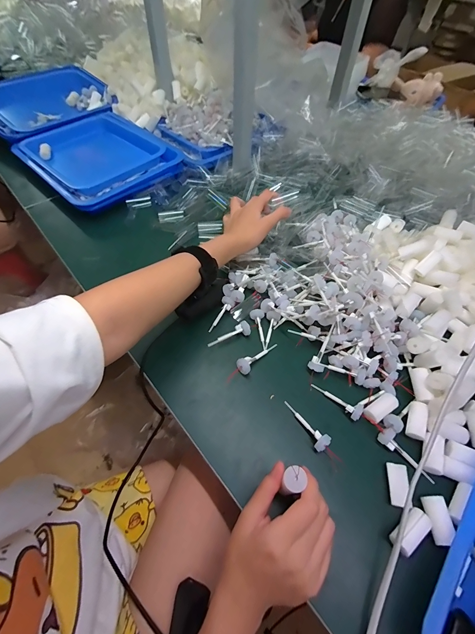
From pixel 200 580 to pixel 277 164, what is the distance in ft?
2.430

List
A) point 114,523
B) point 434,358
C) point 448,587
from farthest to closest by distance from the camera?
point 114,523 > point 434,358 > point 448,587

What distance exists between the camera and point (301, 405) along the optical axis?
361 millimetres

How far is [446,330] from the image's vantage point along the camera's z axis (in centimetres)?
42.6

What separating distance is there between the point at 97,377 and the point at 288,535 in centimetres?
20.7

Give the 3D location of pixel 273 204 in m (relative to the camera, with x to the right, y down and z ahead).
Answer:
(0.062, -0.194, 0.497)

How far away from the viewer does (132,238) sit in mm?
569

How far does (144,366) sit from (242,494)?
0.617 ft

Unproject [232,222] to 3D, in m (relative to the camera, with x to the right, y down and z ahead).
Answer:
(-0.009, -0.158, 0.484)

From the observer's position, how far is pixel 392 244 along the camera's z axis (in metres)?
0.474

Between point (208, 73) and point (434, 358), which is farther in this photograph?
point (208, 73)

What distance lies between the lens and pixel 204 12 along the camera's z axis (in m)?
0.697

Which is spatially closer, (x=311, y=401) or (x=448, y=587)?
(x=448, y=587)

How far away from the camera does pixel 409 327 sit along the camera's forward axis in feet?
1.338

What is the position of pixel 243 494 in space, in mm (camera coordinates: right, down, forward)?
(7, 185, 303)

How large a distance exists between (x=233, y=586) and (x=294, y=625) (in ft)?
2.580

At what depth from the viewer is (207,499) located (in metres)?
0.377

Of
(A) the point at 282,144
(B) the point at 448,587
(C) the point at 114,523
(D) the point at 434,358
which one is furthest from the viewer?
(A) the point at 282,144

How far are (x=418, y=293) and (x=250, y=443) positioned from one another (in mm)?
332

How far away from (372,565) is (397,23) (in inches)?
69.86

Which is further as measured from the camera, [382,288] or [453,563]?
[382,288]

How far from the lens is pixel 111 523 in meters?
0.417

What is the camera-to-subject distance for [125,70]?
911 millimetres
